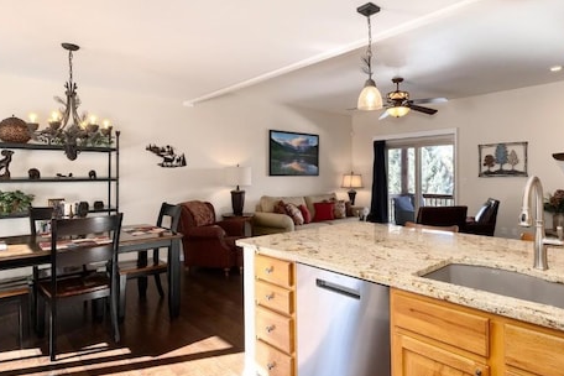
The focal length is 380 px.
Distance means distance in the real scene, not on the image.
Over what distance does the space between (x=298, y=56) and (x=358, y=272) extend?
2.84 meters

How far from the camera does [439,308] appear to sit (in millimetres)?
1345

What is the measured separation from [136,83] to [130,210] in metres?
1.78

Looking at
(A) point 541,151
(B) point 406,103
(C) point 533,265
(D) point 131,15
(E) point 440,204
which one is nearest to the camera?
(C) point 533,265

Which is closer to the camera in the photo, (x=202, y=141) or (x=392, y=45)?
(x=392, y=45)

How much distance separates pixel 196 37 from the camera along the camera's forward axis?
342 centimetres

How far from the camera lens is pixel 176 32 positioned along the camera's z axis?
3301 millimetres

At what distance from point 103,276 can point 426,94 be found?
5118 mm

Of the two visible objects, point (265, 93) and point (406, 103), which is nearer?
point (406, 103)

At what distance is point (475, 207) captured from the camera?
6119mm

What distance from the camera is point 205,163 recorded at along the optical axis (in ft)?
20.6

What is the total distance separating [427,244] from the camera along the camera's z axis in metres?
2.14

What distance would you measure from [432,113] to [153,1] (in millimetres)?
4053

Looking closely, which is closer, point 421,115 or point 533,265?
point 533,265

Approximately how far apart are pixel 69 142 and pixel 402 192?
567 cm

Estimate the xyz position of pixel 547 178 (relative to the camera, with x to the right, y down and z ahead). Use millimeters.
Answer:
(3915, -137, 5221)

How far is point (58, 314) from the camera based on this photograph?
3.80 metres

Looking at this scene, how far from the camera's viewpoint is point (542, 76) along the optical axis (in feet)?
15.4

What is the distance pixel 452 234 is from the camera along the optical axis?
245 centimetres

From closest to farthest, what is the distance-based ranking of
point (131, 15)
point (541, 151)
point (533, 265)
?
point (533, 265)
point (131, 15)
point (541, 151)

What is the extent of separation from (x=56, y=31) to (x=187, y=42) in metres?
1.03

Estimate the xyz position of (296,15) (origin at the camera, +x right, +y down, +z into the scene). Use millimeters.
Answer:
(118, -1328, 2900)

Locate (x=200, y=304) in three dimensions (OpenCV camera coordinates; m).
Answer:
(-0.80, 1.18, 3.95)
